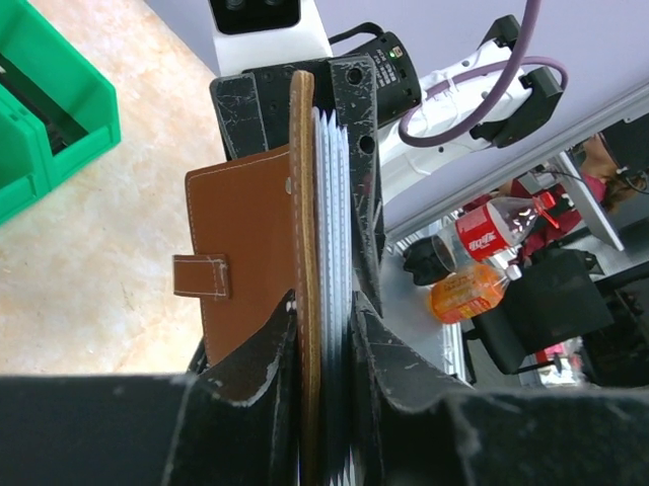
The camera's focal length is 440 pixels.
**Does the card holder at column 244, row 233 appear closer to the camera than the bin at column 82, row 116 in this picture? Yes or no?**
Yes.

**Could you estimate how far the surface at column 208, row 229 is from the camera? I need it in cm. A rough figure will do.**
19 cm or so.

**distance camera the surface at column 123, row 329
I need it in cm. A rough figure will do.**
About 44 cm.

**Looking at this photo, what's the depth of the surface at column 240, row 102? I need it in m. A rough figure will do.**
It's about 0.20 m away.

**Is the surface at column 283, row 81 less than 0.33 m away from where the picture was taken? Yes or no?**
Yes.

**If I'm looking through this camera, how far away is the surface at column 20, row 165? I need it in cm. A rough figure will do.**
Around 38 cm.

